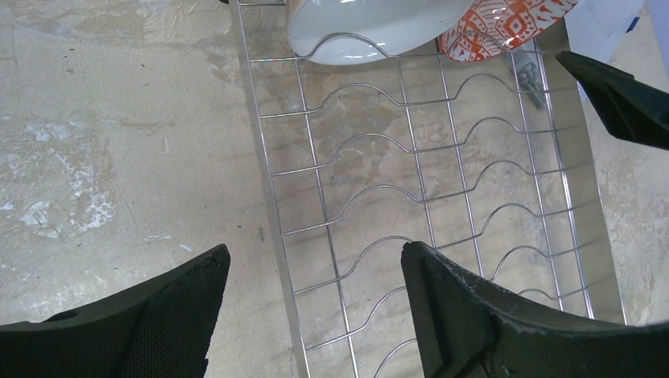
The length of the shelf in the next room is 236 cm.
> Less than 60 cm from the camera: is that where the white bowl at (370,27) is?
Yes.
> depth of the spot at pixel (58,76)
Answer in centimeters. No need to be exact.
22 cm.
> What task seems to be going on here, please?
Placing dishes in a rack
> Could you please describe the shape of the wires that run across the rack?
They are mostly straight, with rounded, arch-like bumps along them.
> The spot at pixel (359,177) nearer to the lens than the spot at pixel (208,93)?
No.
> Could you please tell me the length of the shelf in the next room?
236 cm
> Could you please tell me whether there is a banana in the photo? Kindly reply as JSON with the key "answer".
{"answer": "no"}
